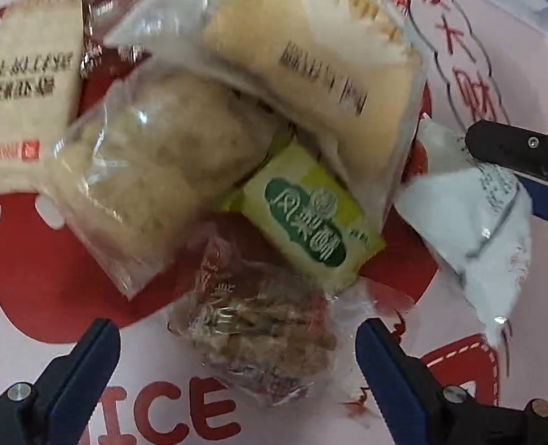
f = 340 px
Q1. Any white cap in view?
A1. no

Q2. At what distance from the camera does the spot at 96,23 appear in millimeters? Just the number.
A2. 130

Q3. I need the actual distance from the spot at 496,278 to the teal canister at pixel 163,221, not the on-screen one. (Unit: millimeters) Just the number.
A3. can't see any teal canister

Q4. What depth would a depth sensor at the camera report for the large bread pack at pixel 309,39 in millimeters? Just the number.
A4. 122

